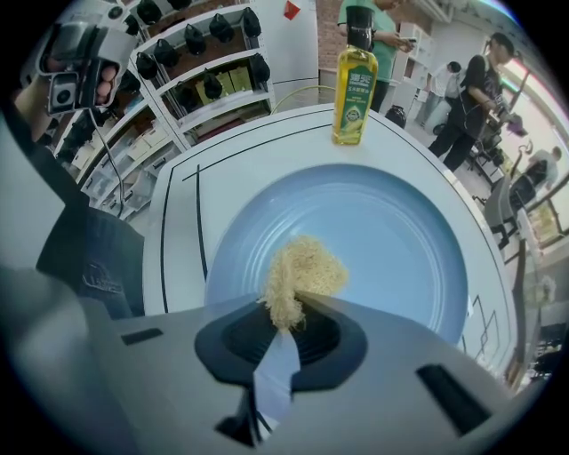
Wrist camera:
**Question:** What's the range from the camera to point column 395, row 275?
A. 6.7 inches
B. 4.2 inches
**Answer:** B

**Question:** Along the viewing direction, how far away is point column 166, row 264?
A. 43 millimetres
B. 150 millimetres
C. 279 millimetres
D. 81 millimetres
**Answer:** B

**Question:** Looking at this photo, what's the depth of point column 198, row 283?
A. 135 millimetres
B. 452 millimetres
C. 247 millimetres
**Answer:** A

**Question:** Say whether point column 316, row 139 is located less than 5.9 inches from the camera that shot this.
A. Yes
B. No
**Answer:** B

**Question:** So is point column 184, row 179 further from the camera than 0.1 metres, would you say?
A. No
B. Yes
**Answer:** B

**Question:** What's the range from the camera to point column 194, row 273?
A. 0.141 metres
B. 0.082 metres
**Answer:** A

